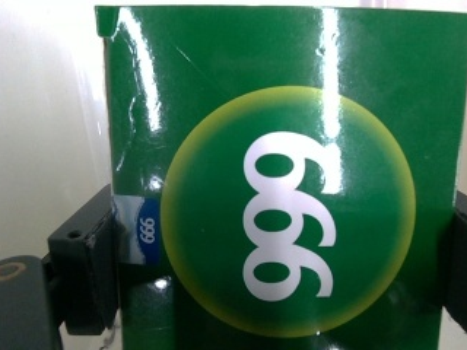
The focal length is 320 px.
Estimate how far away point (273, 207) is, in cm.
7.0
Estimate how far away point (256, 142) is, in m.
0.068
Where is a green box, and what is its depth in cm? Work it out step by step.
Pixel: (288, 88)
Endpoints: (113, 177), (454, 177)
Size in pixels = 454 − 113 = 341 px
Physical size ≈ 7.7 cm
Depth = focal length × physical size / size in pixels = 320 × 7.7 / 341 = 7.2 cm
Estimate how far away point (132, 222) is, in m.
0.071
